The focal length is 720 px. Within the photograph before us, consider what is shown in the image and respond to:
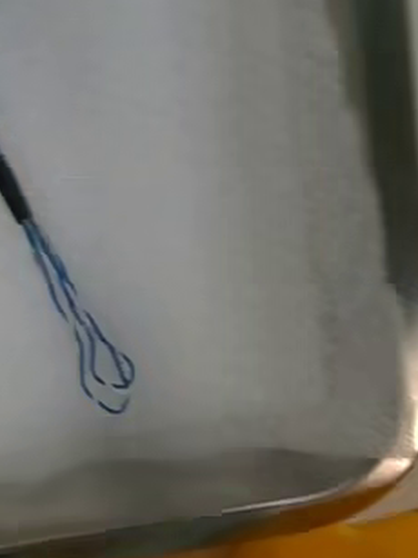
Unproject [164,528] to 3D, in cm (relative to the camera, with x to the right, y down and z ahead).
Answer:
(-1.2, 6.8, 19.5)

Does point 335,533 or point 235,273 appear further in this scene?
point 335,533

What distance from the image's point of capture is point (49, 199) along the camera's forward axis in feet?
0.64

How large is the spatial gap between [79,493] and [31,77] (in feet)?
0.39

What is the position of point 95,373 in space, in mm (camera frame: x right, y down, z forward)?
(-33, 28, 209)

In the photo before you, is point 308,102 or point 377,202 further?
point 308,102

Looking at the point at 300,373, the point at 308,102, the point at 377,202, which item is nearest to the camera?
the point at 377,202

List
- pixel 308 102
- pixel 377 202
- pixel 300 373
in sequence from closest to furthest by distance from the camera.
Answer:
pixel 377 202 < pixel 308 102 < pixel 300 373

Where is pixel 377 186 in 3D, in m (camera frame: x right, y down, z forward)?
(0.040, -0.022, 0.172)

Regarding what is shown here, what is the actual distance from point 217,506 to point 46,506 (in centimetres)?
5.0

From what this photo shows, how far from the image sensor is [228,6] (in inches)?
7.30

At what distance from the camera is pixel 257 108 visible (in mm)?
193

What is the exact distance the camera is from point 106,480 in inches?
8.28

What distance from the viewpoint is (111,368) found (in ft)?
0.69

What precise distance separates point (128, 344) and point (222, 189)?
52 millimetres

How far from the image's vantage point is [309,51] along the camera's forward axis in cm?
19.1

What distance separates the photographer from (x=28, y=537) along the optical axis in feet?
0.64

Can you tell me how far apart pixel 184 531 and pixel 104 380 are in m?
0.05

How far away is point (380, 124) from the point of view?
168mm

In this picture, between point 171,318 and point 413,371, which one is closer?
point 413,371

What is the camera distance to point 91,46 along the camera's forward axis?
18.5cm

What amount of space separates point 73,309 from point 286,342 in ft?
0.20

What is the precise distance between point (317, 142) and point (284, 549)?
126mm
